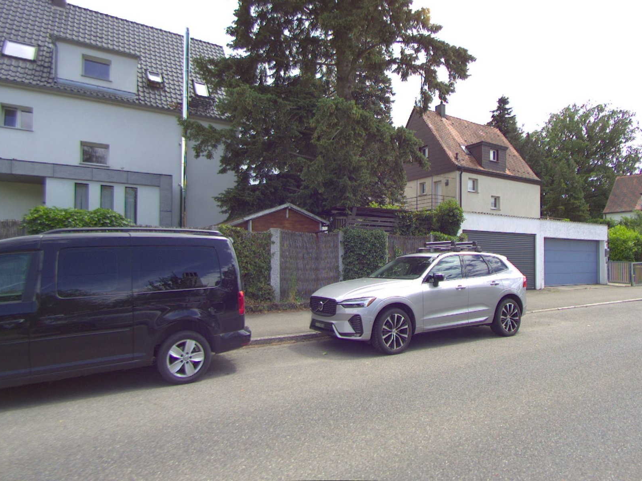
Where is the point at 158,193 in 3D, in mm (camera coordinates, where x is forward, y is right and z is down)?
(14416, -5802, -1616)

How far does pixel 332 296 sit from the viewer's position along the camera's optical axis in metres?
6.31

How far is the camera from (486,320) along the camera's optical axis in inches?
297

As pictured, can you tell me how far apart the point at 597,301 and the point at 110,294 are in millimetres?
14153

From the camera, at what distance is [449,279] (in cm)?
705

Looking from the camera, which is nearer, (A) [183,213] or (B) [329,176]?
(B) [329,176]

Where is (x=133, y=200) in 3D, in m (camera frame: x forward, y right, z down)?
(14.02, -6.49, -1.34)

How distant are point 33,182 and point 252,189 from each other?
770cm

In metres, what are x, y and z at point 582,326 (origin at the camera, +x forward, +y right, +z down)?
(8.00, 5.45, 1.73)

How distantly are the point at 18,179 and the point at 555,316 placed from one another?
17.3 meters

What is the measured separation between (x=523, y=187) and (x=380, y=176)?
42.7 feet

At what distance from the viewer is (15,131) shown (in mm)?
14148

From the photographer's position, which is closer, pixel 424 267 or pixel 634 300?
pixel 424 267

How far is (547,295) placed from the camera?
13594 millimetres

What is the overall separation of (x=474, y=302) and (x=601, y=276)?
17315 mm

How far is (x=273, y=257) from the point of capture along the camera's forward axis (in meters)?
10.4

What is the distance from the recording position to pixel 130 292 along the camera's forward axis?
468 centimetres

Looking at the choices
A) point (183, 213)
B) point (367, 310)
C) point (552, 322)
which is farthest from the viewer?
point (183, 213)

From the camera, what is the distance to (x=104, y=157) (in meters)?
15.7

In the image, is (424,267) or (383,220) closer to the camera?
(424,267)

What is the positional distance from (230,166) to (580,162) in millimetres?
63514

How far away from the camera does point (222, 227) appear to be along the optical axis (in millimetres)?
9641

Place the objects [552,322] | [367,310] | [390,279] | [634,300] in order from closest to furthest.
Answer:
[367,310]
[390,279]
[552,322]
[634,300]
